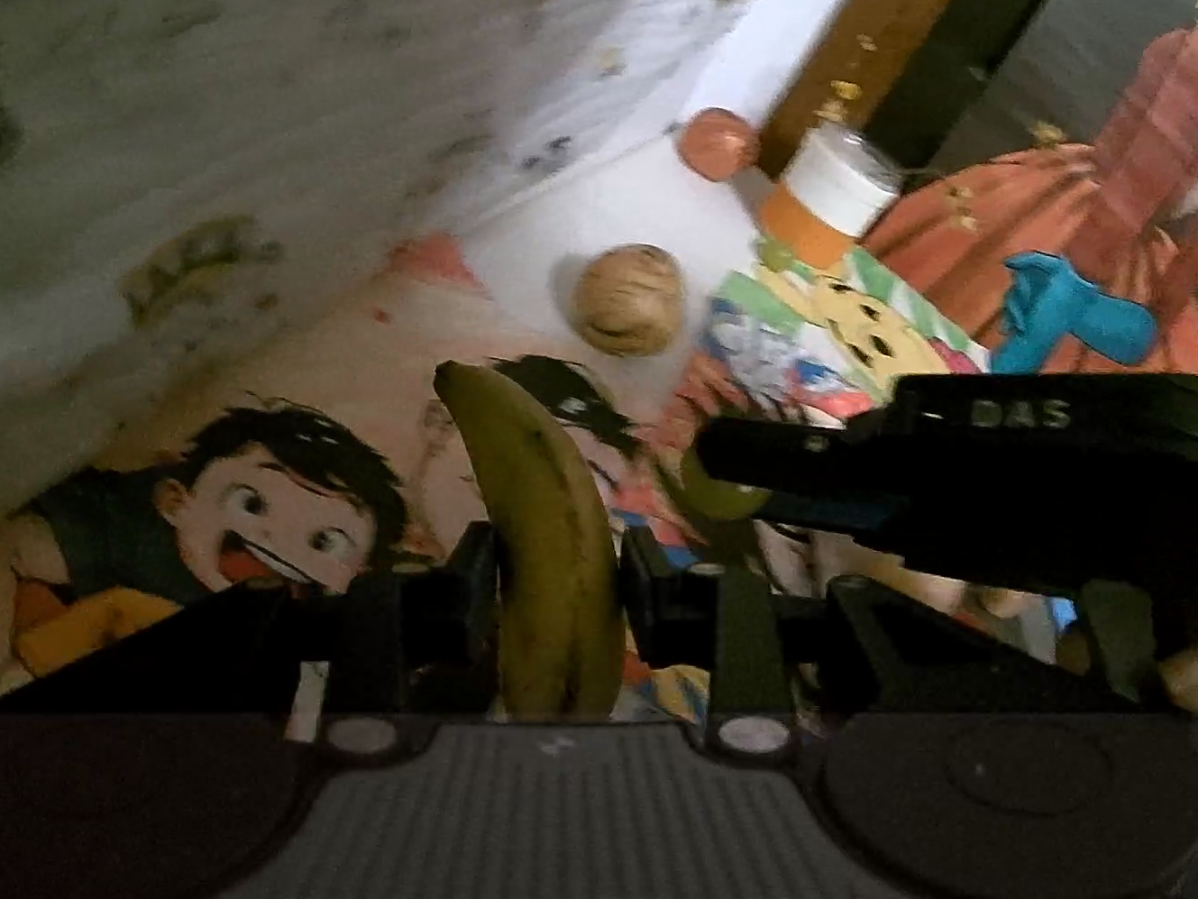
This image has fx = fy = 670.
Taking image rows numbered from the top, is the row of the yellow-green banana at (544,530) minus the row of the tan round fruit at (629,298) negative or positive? positive
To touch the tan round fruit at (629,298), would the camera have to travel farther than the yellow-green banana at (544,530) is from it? yes
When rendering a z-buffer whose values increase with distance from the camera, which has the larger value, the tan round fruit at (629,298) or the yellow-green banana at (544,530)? the tan round fruit
